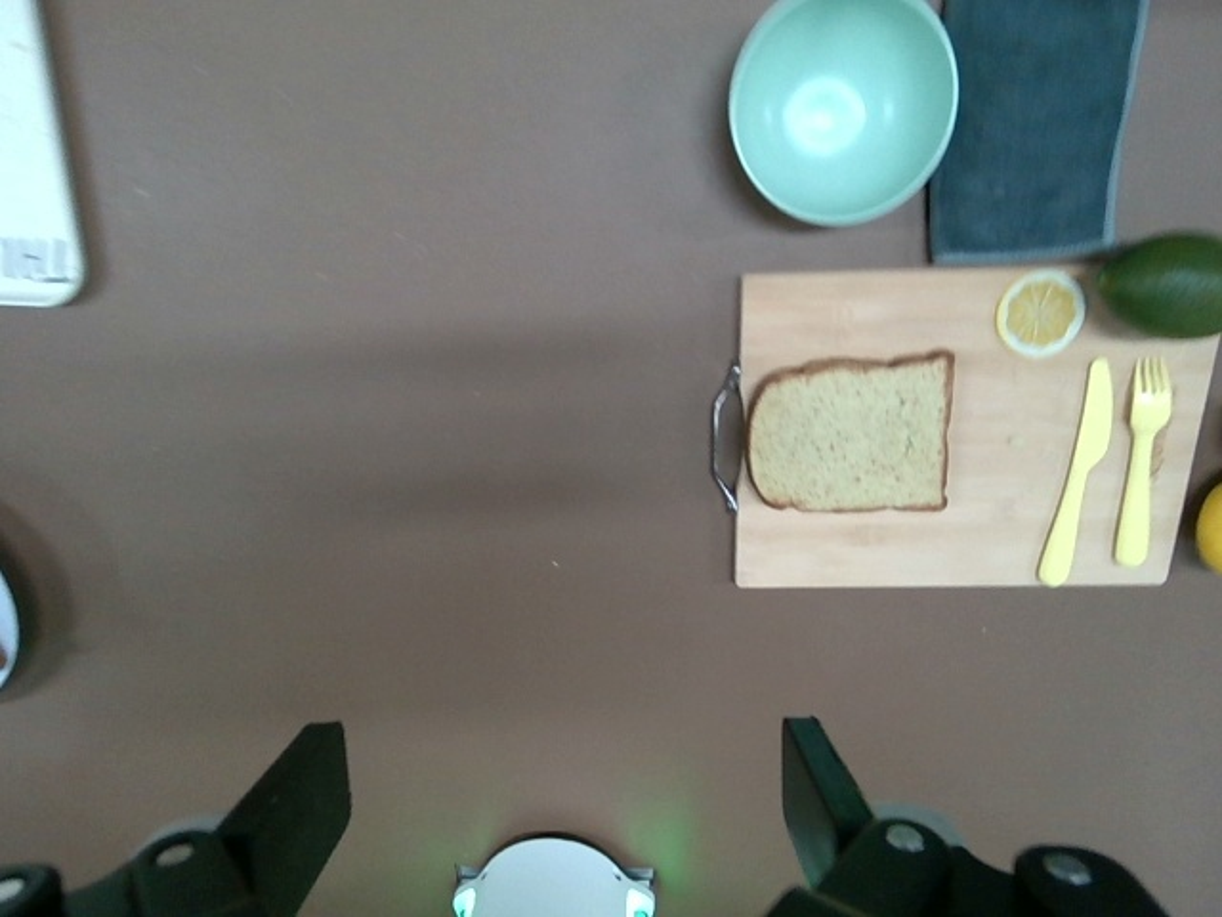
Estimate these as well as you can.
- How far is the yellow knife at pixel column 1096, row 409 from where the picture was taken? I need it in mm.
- 517 mm
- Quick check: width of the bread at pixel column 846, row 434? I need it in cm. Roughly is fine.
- 14 cm
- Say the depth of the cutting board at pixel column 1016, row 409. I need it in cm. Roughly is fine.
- 52 cm
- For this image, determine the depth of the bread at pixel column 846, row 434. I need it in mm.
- 516 mm
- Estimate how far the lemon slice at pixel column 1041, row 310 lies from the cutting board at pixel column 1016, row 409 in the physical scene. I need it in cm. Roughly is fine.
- 7 cm
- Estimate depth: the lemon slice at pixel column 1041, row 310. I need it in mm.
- 498 mm
